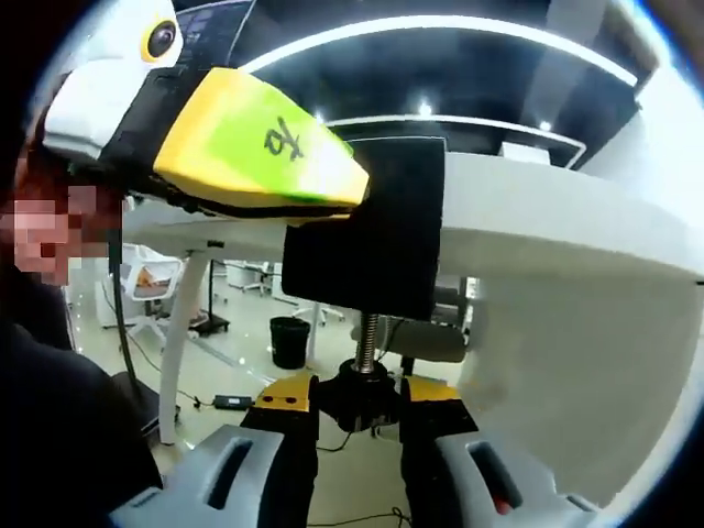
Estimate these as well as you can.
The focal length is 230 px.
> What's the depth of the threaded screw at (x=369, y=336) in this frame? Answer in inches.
It's about 3.6 in away.
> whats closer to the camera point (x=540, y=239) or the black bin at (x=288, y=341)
It's point (x=540, y=239).
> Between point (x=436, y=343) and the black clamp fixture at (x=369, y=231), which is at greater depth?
That would be point (x=436, y=343).
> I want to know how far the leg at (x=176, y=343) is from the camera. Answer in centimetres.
I'd say 47.9 cm.
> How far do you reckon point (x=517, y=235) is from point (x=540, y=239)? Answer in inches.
About 0.3 in apart.
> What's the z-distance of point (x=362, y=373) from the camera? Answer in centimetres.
Approximately 8.9 cm.
